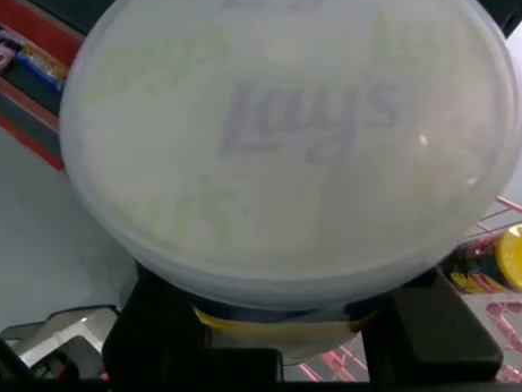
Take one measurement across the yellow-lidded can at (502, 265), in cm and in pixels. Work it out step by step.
Physical span ≈ 6.8 cm
Edge pixels: (502, 231), (502, 292)
Span in pixels = 292 − 231 = 61 px
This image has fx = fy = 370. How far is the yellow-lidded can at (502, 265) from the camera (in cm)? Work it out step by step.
Depth = focal length × physical span / span in pixels = 370 × 6.8 / 61 = 41.2 cm
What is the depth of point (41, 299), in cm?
113.2
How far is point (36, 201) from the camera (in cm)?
124.3
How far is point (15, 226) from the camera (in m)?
1.223
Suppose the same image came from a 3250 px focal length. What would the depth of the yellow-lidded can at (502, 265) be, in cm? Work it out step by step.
Depth = focal length × physical span / span in pixels = 3250 × 6.8 / 61 = 362.3 cm
